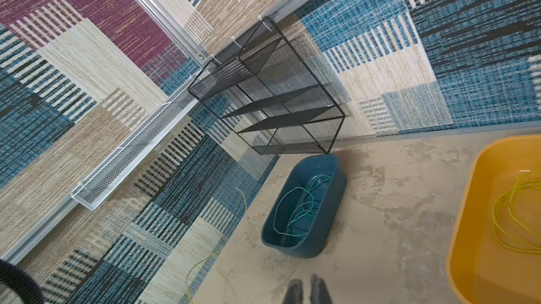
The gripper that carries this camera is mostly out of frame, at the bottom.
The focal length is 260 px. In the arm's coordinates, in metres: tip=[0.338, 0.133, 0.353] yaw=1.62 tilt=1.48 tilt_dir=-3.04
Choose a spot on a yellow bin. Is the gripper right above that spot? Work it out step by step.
Yellow bin: pixel (468, 281)
Where the gripper would land: below the picture
Gap right in the picture ≈ 0.047 m
Gap up in the picture ≈ 0.146 m
Picture right, in the arm's axes = (cos(yaw), sin(yaw)) = (cos(1.62), sin(1.62)) = (-0.049, 0.999)
Picture up, in the arm's axes = (-sin(yaw), cos(yaw)) = (-0.999, -0.049)
Move = gap right × picture right + gap up × picture up = 0.047 × (-0.049, 0.999) + 0.146 × (-0.999, -0.049) = (-0.148, 0.040) m
Goal = tip + move = (0.338, 0.133) + (-0.148, 0.040) = (0.190, 0.173) m
Distance to move = √((-0.148)² + 0.040²) = 0.153 m
Lined up (within 0.02 m)? 0.153 ≥ 0.02, so no
